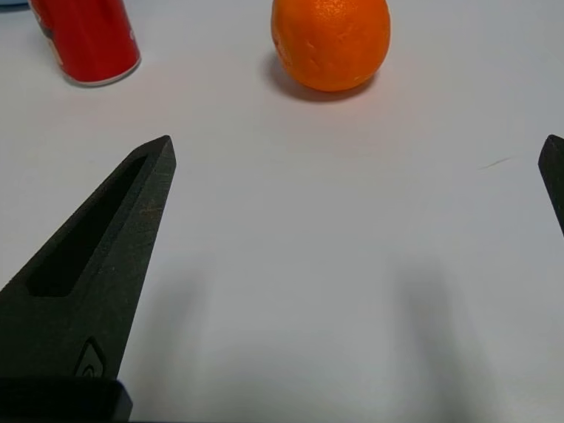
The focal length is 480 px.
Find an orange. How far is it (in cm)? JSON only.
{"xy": [328, 8], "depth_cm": 26.5}
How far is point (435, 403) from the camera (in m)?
0.172
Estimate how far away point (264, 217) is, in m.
0.242
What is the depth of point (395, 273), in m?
0.213
